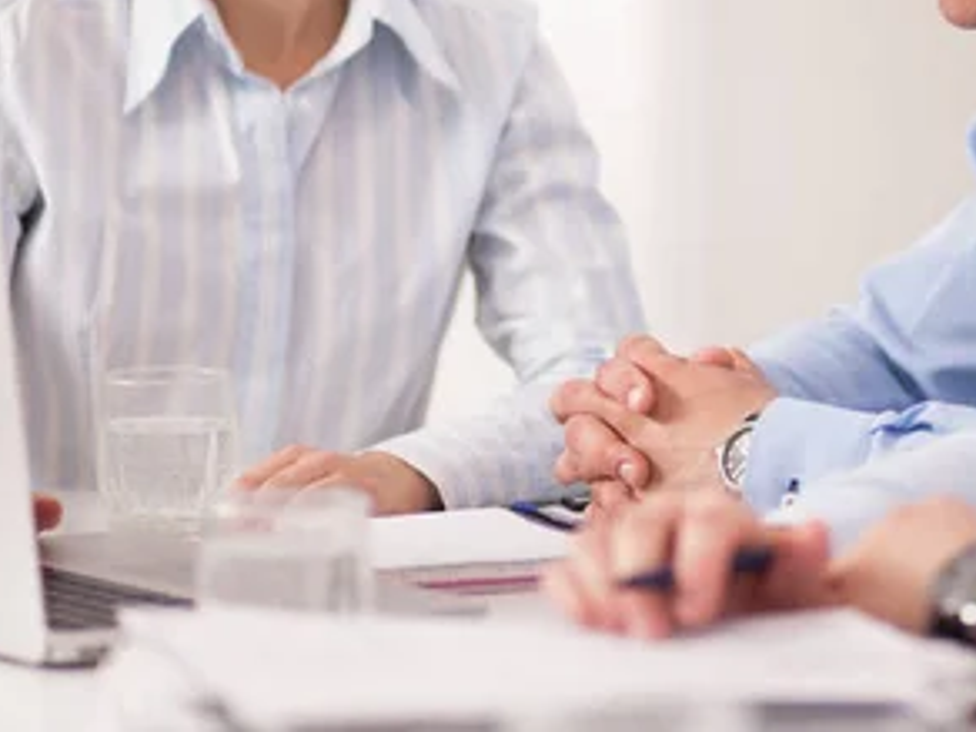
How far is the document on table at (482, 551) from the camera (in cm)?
174.2
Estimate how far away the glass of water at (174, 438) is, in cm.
182.3
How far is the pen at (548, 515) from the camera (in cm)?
187.0
